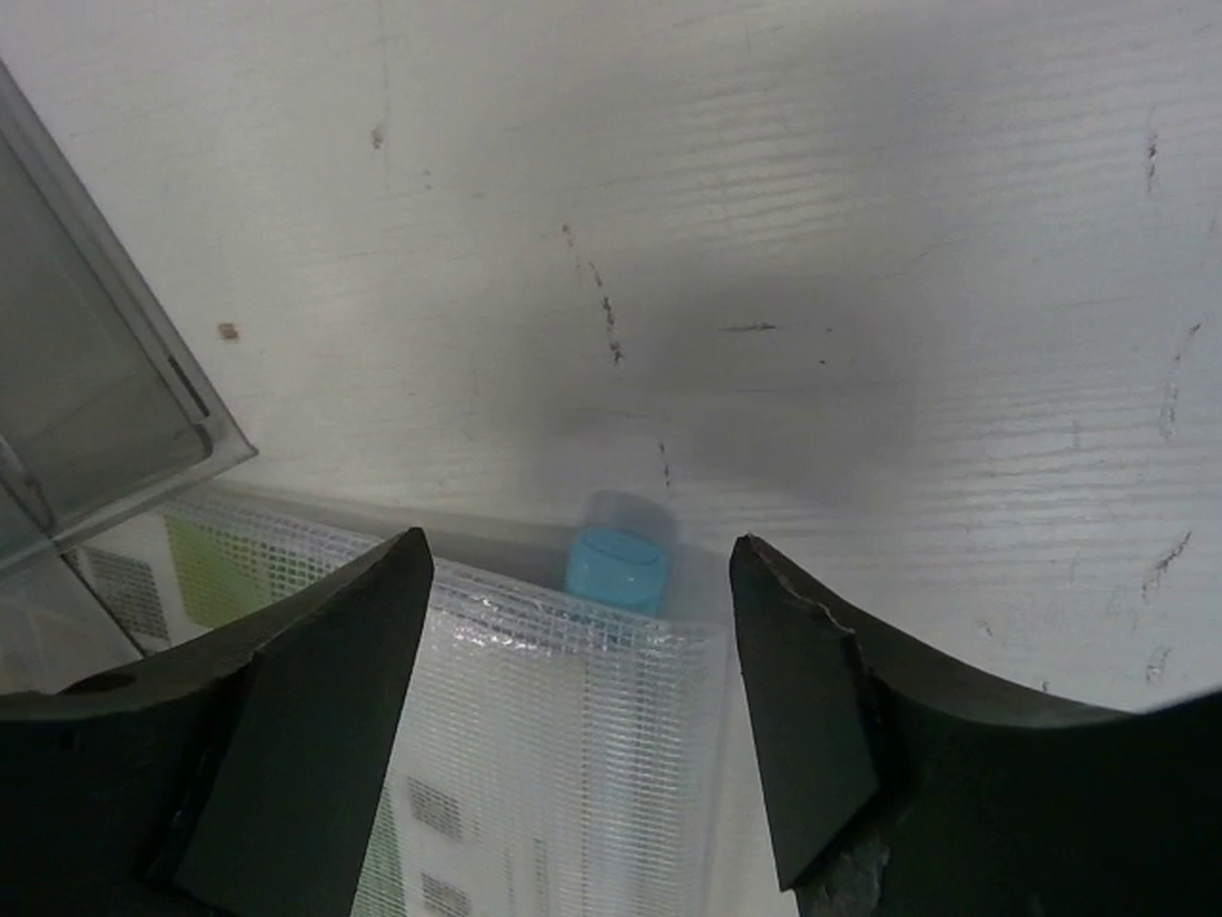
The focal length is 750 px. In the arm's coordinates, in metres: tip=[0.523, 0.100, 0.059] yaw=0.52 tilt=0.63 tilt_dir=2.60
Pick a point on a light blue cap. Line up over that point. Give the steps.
Light blue cap: at (617, 568)
Where the gripper would land: (636, 489)
Gap right in the image ≈ 0.000 m
Gap up in the image ≈ -0.014 m
Image right, in the arm's axes = (cos(yaw), sin(yaw)) = (cos(0.52), sin(0.52)) = (0.868, 0.497)
Image up, in the arm's axes = (-sin(yaw), cos(yaw)) = (-0.497, 0.868)
Move = gap right × image right + gap up × image up = 0.000 × (0.868, 0.497) + (-0.014) × (-0.497, 0.868) = (0.007, -0.012) m
Goal = tip + move = (0.523, 0.100) + (0.007, -0.012) = (0.530, 0.088) m
Length of the move = √(0.007² + (-0.012)²) = 0.014 m
Lined up before moving (within 0.02 m)? 0.014 < 0.02, so yes
